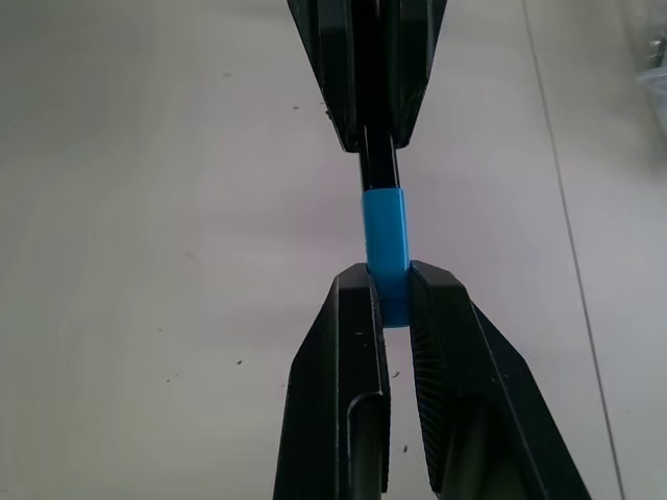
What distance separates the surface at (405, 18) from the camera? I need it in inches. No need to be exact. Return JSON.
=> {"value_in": 3}
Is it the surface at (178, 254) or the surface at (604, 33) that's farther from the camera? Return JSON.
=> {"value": "surface at (604, 33)"}
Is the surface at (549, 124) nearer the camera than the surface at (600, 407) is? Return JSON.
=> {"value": false}
